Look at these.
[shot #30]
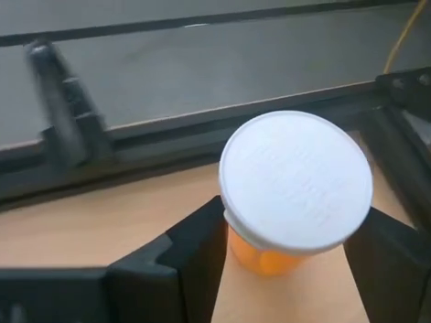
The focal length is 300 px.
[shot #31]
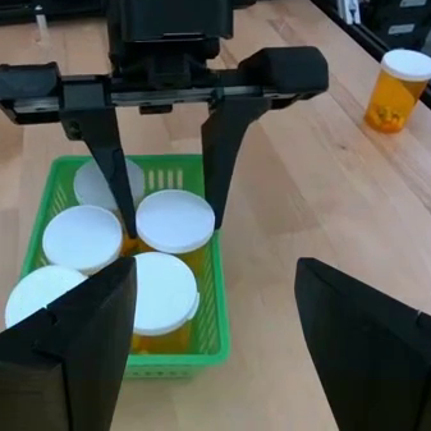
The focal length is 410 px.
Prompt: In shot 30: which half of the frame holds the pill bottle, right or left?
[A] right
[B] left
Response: A

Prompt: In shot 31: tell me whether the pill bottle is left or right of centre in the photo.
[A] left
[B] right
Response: B

